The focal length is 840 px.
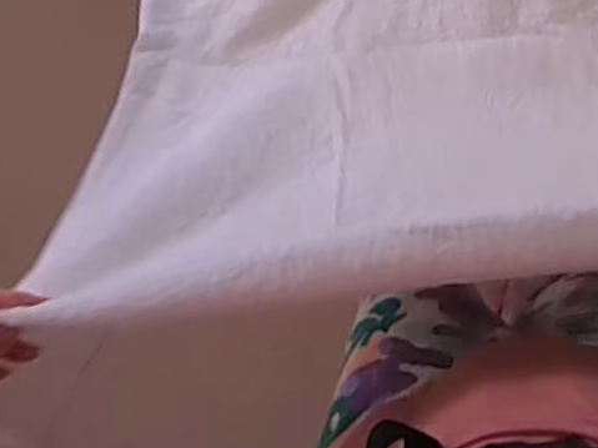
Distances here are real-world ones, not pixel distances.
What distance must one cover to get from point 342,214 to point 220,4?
0.267m

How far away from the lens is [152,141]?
699 mm

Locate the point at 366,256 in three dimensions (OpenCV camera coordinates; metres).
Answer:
(0.042, 0.019, 0.508)

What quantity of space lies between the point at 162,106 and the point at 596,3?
0.389 meters

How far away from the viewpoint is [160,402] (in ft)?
5.160

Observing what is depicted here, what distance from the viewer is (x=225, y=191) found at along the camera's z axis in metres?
0.663

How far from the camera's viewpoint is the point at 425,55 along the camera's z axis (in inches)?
28.96

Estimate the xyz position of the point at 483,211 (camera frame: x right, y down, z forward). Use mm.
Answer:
(135, -9, 603)

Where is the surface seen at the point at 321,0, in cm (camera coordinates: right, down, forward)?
(2.2, -20.7, 77.0)

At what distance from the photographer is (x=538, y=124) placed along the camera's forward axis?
0.679 metres

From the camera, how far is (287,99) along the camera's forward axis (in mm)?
742

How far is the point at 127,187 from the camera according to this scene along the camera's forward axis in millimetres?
653

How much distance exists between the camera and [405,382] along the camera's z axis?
65.7cm

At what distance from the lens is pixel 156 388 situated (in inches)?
61.91
